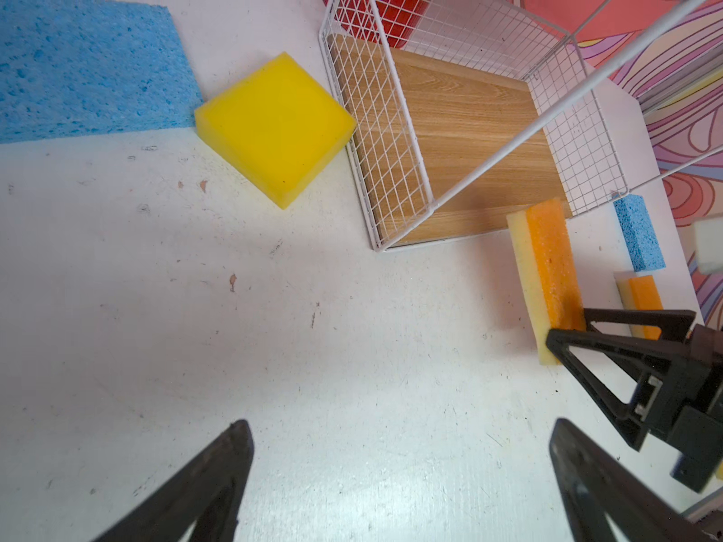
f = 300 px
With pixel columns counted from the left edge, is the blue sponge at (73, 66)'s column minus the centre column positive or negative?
negative

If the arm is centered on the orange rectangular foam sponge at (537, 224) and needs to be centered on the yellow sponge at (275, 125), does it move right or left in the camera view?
left

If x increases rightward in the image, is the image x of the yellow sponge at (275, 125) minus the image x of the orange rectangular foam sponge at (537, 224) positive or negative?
negative

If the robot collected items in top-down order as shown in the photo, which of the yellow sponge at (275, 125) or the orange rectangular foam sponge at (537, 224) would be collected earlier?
the yellow sponge

